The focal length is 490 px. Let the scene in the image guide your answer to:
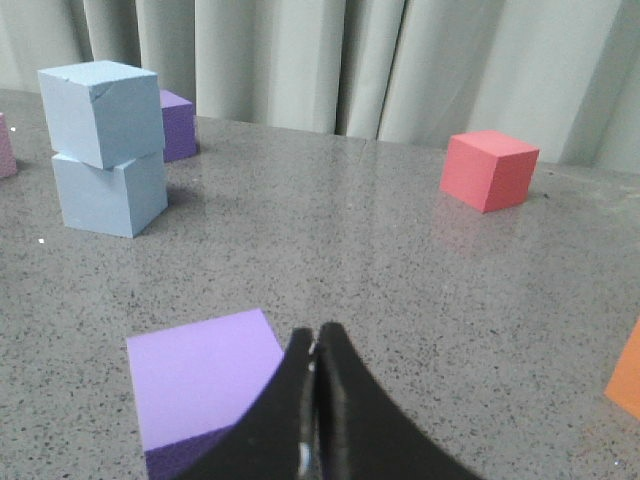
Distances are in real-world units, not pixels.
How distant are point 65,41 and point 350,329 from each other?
604 millimetres

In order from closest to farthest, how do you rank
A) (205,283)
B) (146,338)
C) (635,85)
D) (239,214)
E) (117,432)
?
1. (146,338)
2. (117,432)
3. (205,283)
4. (239,214)
5. (635,85)

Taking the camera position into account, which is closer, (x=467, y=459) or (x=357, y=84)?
(x=467, y=459)

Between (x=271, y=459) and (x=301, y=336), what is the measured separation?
42 millimetres

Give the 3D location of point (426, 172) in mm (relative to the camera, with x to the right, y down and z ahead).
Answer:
(125, -64, 565)

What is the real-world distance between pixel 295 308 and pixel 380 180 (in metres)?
0.242

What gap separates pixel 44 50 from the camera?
68.8 cm

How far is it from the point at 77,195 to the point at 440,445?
0.315 metres

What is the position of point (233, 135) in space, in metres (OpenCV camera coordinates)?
(-0.106, -0.118, 0.627)

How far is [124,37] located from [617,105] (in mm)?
649

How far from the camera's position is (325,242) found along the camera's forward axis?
413mm

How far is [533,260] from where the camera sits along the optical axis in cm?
41.4

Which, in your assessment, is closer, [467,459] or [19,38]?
[467,459]

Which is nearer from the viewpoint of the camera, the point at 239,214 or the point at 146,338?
the point at 146,338

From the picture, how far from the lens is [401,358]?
30.1 centimetres

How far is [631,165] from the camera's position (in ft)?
2.069

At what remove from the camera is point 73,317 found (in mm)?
312

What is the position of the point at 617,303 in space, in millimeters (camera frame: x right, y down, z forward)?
(223, 56, 368)

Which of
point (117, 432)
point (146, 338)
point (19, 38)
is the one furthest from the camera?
point (19, 38)

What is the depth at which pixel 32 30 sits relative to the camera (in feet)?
2.224

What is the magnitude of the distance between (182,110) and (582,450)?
0.455 metres

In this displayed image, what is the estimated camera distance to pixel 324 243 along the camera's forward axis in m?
0.411

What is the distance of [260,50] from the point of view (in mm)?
652
